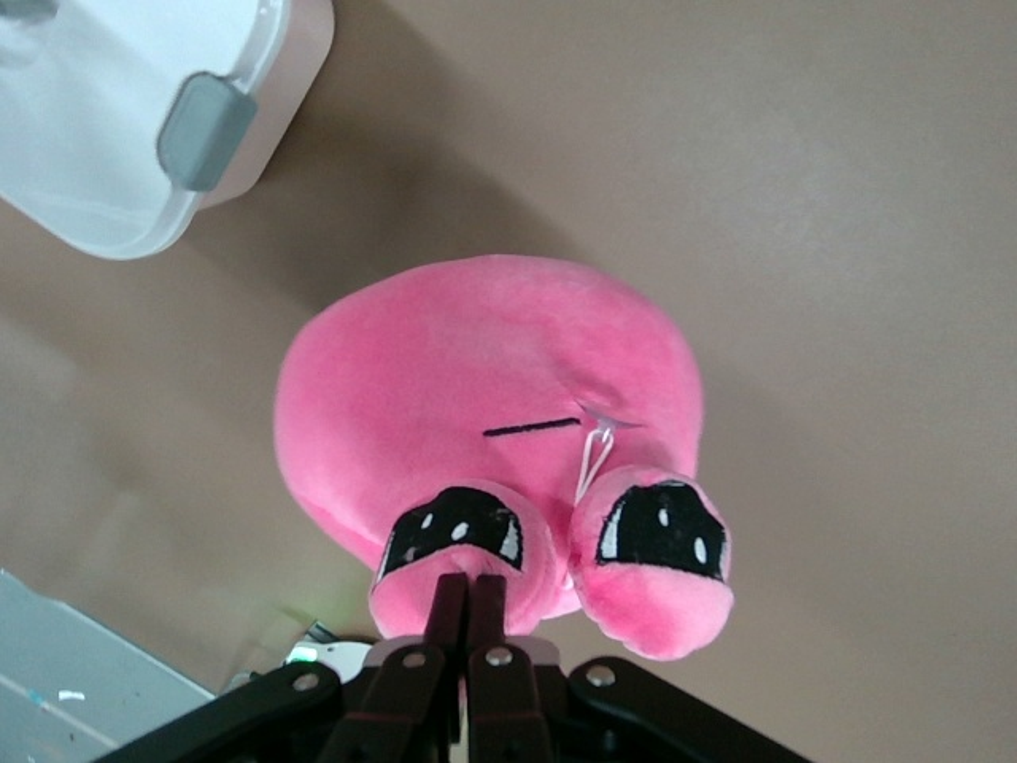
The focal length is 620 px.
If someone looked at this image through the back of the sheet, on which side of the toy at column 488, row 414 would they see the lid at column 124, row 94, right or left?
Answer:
Right.
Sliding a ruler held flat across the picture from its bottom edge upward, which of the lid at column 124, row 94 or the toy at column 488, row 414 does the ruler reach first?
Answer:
The toy.
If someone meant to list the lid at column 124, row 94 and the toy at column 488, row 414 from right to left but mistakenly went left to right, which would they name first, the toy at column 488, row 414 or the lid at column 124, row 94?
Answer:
The lid.
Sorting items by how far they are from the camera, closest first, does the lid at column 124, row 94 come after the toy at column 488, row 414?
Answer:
Yes.
